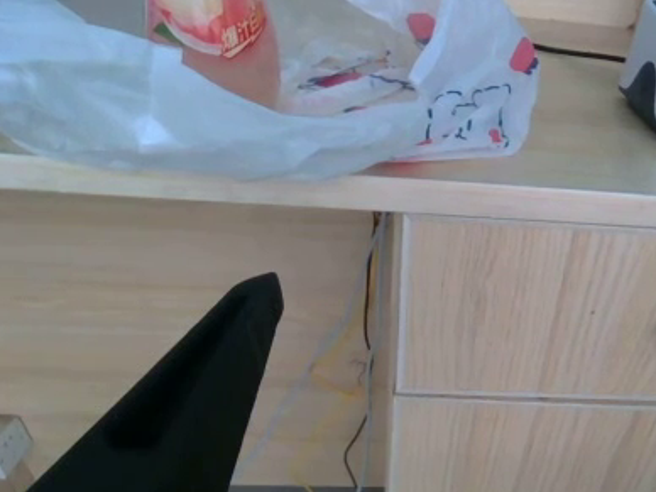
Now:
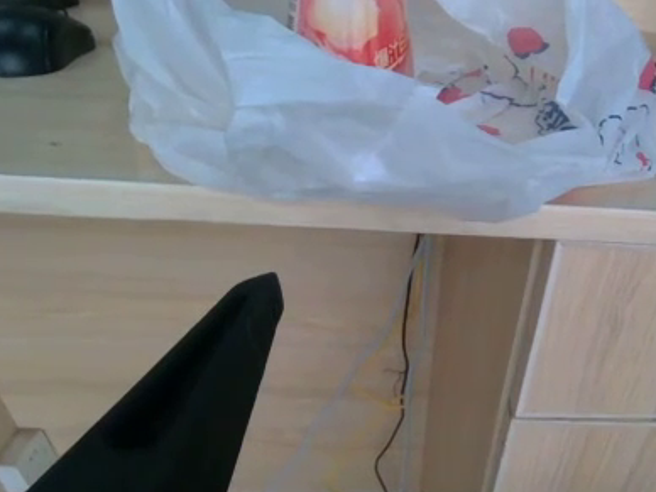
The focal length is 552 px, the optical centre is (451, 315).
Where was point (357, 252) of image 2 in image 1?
[314, 244]
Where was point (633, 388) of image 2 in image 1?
[510, 365]
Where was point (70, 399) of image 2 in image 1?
[44, 387]
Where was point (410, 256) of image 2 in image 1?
[367, 243]
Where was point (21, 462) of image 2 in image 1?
out of view
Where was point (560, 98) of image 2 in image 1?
[413, 77]
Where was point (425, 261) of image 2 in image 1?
[378, 247]
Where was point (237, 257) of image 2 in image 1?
[197, 248]
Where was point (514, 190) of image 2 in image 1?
[276, 150]
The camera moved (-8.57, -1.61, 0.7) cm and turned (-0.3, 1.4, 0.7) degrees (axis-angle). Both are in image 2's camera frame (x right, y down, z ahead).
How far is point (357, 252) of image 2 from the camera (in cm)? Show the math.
Match in image 1: (314, 244)
Lens distortion: small
Corrected for the turn = (314, 244) rotated by (0.3, -1.4, -0.7) degrees = (299, 242)
Disparity in x = 299 - 357 = -58 px
Pixels from centre = 299 - 451 = -152 px
Depth = (focal length · move right - pixels from centre · move ahead) / disparity = (552 · (-8.57) - (-152) · 0.7) / (-58) = (-4730.64 - (-106.4)) / (-58) = -4624.24 / (-58) = 79.7 cm
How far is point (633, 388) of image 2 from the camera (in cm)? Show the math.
Match in image 1: (510, 365)
Lens distortion: small
Corrected for the turn = (510, 365) rotated by (0.3, -1.4, -0.7) degrees = (497, 361)
Disparity in x = 497 - 633 = -136 px
Pixels from centre = 497 - 451 = 46 px
Depth = (focal length · move right - pixels from centre · move ahead) / disparity = (552 · (-8.57) - 46 · 0.7) / (-136) = (-4730.64 - 32.2) / (-136) = -4762.84 / (-136) = 35.0 cm
